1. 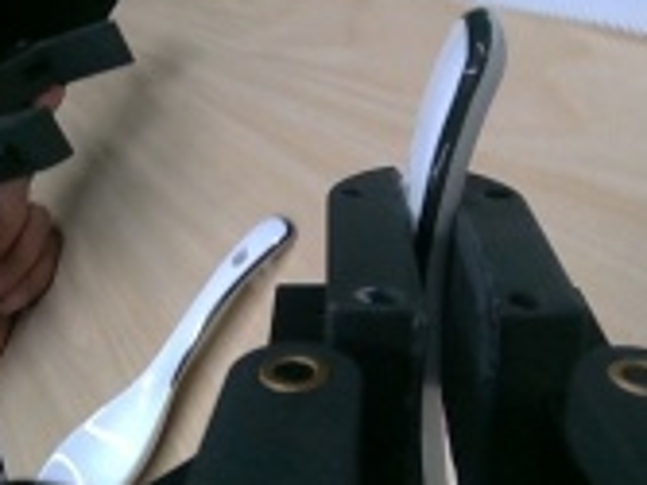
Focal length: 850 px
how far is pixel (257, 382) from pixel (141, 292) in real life 298 mm.
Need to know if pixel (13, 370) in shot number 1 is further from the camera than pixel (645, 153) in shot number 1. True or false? True.
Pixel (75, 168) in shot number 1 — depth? 467 mm.
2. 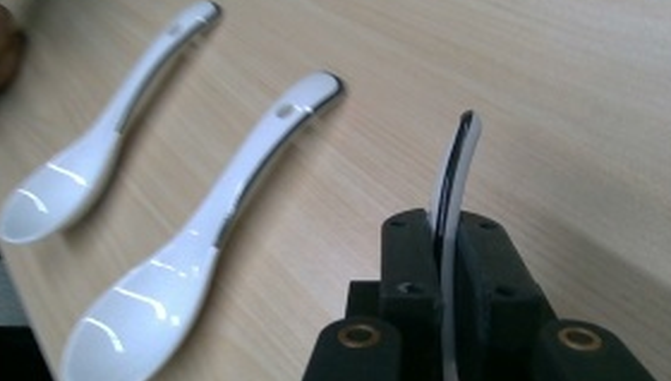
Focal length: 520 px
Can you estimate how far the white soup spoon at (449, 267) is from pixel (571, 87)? 70 mm.
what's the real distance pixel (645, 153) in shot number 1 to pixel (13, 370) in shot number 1 326 mm.
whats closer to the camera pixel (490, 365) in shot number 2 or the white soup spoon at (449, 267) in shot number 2 Pixel (490, 365) in shot number 2.
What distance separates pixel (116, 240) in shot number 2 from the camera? 228 mm.
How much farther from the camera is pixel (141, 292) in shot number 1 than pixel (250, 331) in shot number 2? 190 mm.
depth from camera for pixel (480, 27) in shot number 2 154 mm.
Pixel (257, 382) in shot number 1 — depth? 70 mm.
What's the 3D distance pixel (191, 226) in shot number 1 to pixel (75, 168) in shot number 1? 146 mm.
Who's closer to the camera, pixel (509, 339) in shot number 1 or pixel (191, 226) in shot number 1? Pixel (509, 339) in shot number 1.
